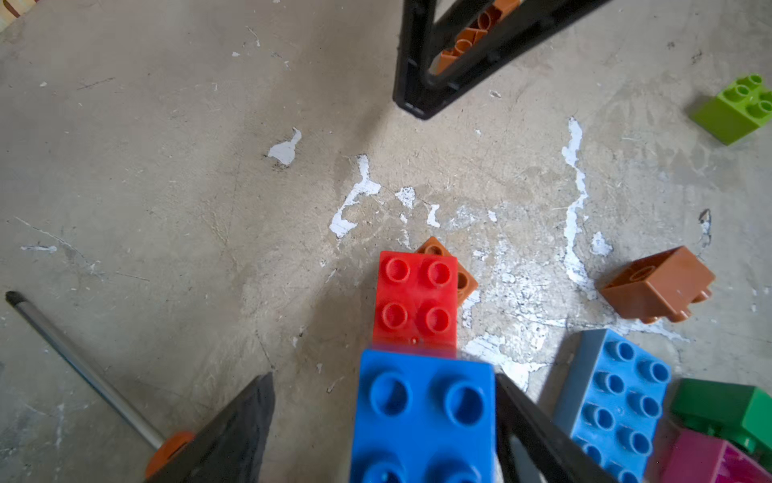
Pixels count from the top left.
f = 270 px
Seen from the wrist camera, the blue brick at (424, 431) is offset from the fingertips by 1cm to the right.
